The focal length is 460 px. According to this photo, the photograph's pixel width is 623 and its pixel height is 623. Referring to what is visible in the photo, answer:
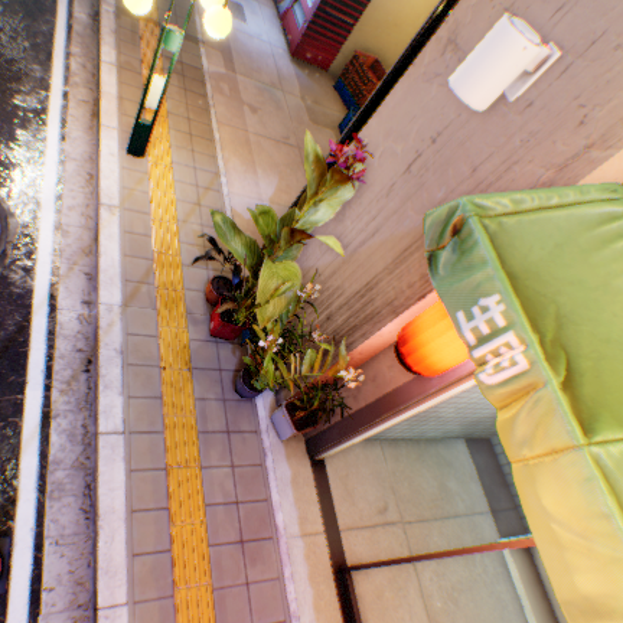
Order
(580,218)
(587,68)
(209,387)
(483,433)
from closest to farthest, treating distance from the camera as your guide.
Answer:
(580,218) < (587,68) < (209,387) < (483,433)

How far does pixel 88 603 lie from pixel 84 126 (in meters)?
5.61

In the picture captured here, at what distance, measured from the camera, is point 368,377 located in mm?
4330

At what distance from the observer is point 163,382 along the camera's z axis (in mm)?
4464

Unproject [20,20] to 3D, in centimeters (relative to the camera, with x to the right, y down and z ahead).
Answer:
(-420, -416, 638)

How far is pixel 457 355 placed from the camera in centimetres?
325

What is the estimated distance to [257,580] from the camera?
13.1ft

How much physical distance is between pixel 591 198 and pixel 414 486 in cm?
399

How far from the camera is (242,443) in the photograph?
15.1 ft

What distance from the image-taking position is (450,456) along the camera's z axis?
6162 mm

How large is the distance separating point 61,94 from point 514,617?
8.58 meters

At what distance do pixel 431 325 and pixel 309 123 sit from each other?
6557 millimetres

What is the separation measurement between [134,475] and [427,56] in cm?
419

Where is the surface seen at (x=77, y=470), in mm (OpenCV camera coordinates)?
(-2087, 1418, 3780)

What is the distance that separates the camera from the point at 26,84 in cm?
582

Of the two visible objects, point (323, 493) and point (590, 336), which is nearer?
point (590, 336)

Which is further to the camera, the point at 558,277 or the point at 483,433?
the point at 483,433

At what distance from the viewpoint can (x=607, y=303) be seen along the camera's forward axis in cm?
238

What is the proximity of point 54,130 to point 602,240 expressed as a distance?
19.7 ft

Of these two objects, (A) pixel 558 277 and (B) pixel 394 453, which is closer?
(A) pixel 558 277

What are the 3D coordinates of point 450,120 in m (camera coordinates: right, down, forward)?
(0.96, -1.35, 3.55)

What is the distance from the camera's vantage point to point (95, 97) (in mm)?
6361

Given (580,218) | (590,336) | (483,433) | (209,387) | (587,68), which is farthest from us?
(483,433)
